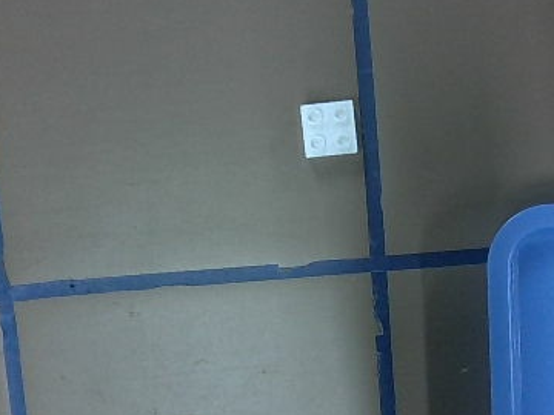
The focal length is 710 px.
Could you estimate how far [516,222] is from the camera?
406 mm

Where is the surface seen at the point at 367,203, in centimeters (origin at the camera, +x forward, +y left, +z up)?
(44.8, -5.7, 0.2)

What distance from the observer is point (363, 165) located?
1.466ft

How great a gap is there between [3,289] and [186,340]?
4.75 inches

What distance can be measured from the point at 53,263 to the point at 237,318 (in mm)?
122

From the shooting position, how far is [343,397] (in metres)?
0.456

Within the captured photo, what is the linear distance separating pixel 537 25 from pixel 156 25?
0.769 feet

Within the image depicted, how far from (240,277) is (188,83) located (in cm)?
12.5

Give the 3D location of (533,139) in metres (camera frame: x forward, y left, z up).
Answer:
(0.437, -0.160, 0.043)

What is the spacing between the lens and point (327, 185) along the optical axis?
0.449 metres

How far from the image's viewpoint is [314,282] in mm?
454

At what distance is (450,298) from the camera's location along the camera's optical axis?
1.465 ft

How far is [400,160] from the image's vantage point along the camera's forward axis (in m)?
0.445

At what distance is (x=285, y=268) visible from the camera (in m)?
0.455

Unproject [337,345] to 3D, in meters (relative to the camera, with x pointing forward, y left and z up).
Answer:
(0.455, -0.039, -0.089)

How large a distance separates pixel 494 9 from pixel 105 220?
275 millimetres

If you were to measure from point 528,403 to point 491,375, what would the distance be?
0.055 meters

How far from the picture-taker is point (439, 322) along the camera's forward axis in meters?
0.448
